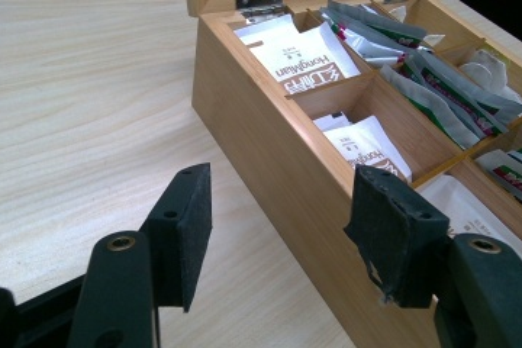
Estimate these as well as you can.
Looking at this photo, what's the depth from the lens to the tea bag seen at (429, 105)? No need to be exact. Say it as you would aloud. eighteen centimetres
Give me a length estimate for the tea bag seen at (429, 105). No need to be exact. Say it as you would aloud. six centimetres
